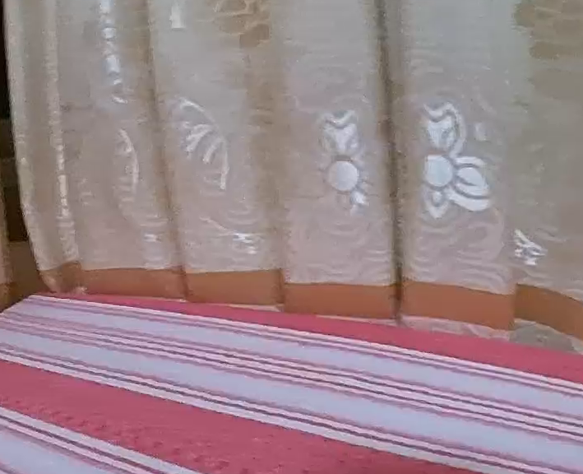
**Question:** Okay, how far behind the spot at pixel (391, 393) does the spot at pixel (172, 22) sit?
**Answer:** 8.8 cm.

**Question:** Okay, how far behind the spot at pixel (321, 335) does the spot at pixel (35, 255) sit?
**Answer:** 12.7 cm.

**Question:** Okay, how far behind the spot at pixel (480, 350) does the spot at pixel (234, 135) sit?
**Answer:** 5.3 cm.

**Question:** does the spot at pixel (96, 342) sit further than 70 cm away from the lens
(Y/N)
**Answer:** N.

